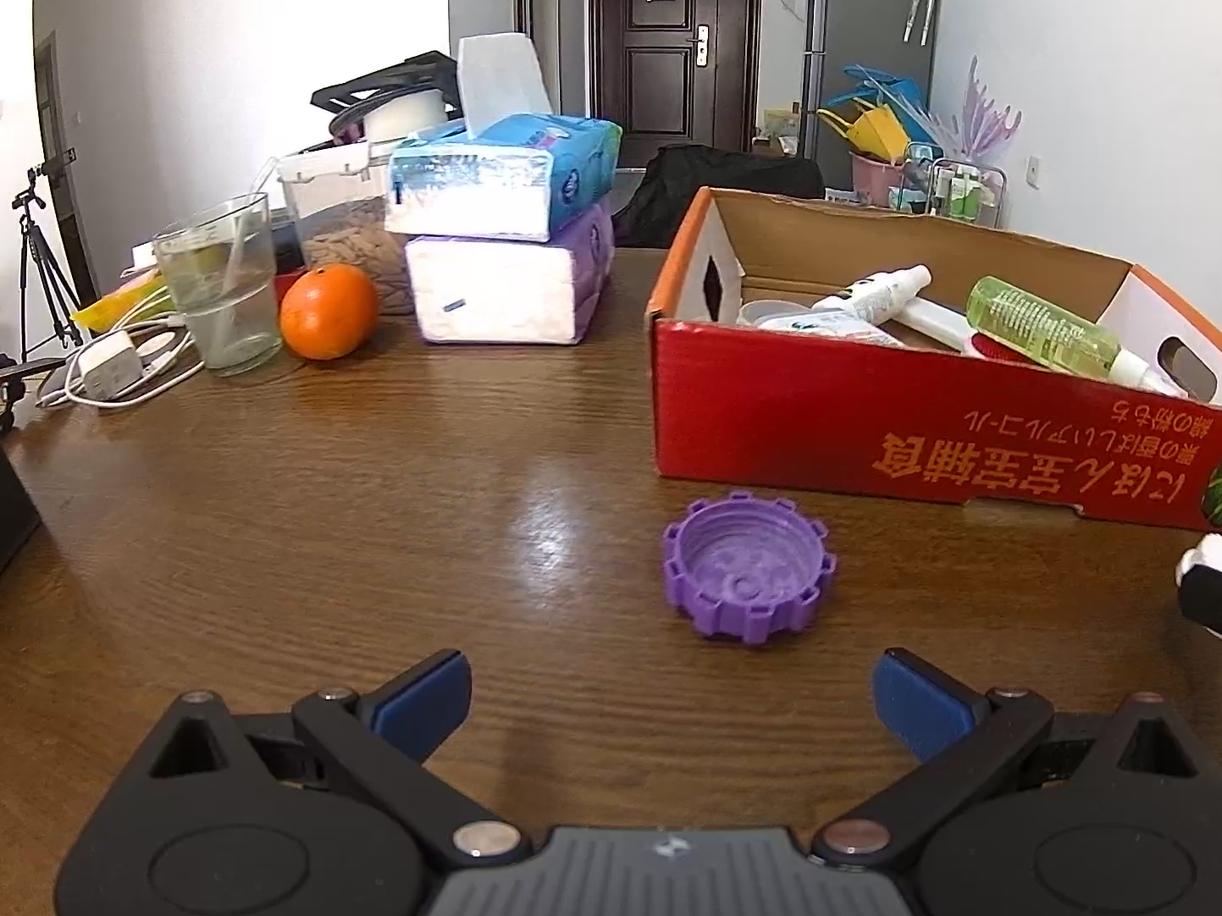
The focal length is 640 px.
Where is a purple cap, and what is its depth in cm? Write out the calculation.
Pixel: (750, 566)
Endpoints: (664, 554), (830, 580)
Size in pixels = √((830 − 664)² + (580 − 554)²) = 168 px
True size ≈ 5.1 cm
Distance from the camera = focal length × true size ÷ size in pixels = 640 × 5.1 ÷ 168 = 19.4 cm
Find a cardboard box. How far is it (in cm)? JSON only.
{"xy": [773, 409], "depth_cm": 22.2}
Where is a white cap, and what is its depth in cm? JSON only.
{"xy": [1131, 371], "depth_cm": 23.3}
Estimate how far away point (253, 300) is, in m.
0.318
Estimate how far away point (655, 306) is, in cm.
21.2
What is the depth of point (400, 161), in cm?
28.1
